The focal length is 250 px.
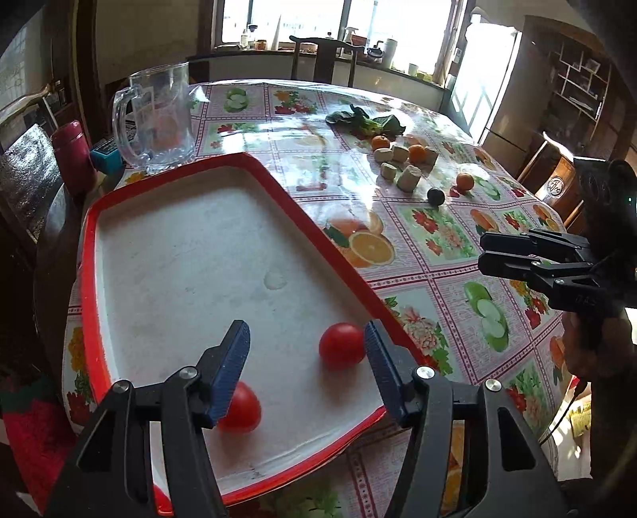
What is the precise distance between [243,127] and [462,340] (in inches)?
17.65

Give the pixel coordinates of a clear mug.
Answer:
(160, 119)

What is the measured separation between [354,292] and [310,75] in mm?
1593

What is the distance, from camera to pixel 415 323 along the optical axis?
194mm

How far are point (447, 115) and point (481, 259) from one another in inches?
78.37

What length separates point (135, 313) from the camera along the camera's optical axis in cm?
16.2

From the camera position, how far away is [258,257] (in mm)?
215

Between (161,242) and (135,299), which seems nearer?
(135,299)

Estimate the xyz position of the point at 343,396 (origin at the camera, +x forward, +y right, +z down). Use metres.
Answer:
(0.150, 0.026, 0.093)

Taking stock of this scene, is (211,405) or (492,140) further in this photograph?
(492,140)

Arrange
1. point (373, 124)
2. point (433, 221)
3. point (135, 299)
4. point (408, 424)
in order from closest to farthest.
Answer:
1. point (408, 424)
2. point (135, 299)
3. point (433, 221)
4. point (373, 124)

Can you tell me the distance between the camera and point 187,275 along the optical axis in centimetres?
19.3

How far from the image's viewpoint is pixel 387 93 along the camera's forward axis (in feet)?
4.641

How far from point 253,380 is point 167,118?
0.305 meters

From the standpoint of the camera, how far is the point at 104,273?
177mm

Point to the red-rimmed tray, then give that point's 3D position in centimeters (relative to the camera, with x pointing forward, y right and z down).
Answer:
(96,279), at (16.0, -18.8, 1.6)

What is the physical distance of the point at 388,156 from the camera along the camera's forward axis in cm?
36.0

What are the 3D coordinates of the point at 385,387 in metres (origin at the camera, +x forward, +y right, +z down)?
(0.081, 0.030, 0.048)

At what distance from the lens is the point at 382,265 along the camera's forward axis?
0.229 metres
